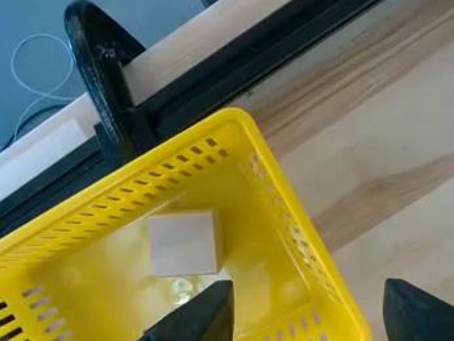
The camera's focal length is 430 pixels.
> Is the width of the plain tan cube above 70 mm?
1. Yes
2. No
2
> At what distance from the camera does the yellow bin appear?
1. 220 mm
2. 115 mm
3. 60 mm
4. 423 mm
1
